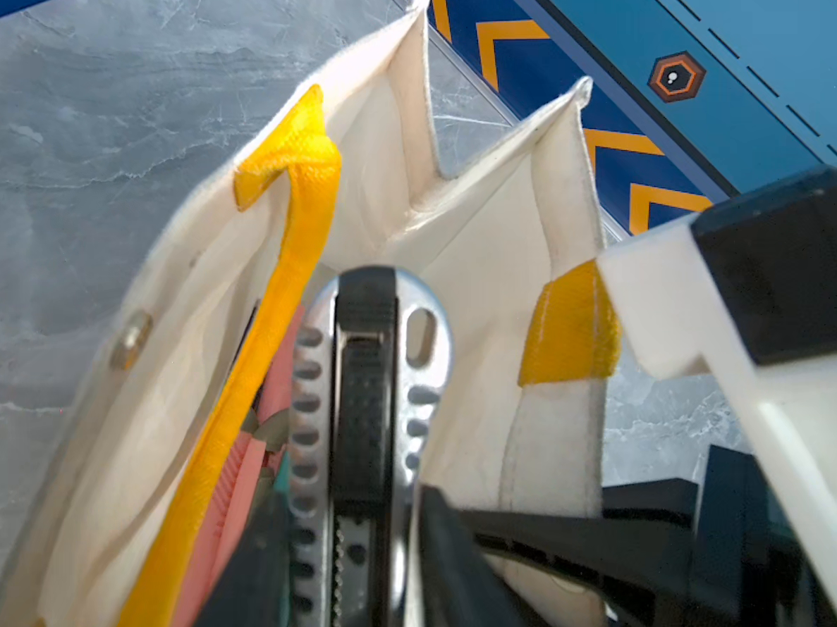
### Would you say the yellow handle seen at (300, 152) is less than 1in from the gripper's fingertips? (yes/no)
no

